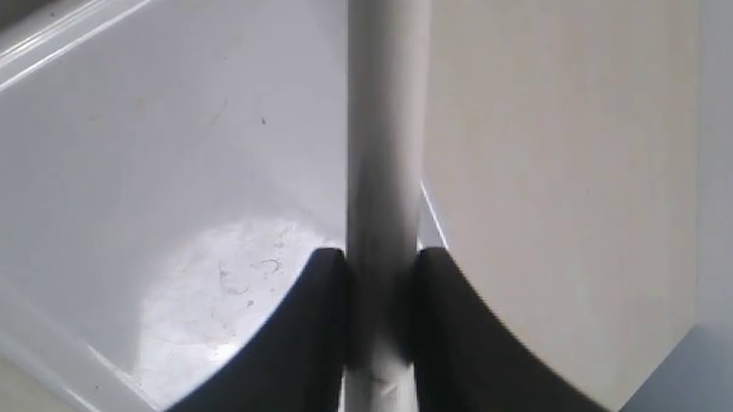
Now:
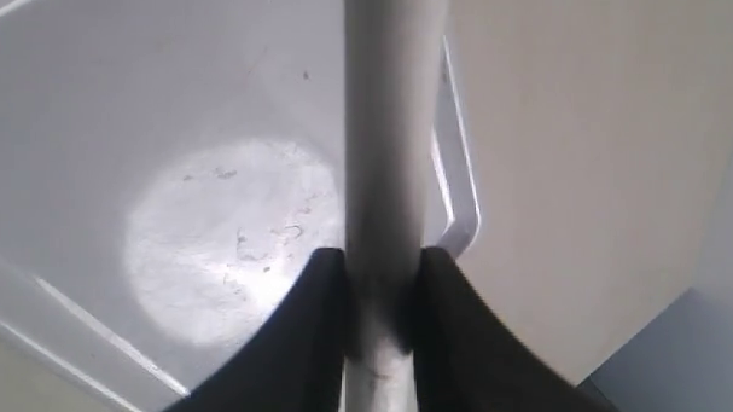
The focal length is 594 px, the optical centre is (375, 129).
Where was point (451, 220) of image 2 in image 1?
hidden
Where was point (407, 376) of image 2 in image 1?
moved
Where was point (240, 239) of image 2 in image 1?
[223, 274]
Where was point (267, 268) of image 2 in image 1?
[250, 302]
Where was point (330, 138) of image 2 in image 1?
[293, 177]
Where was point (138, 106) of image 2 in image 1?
[122, 155]
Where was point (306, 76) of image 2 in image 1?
[263, 123]
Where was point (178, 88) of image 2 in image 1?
[154, 138]
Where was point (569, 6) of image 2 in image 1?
[495, 50]
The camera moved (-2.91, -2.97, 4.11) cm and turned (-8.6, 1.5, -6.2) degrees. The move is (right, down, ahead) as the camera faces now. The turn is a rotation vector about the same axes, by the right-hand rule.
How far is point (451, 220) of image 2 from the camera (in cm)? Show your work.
Match in image 1: hidden, so can't triangulate
Depth ≈ 34.0 cm
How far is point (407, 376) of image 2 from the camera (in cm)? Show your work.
Match in image 1: it moved, so can't triangulate
Depth ≈ 11.3 cm
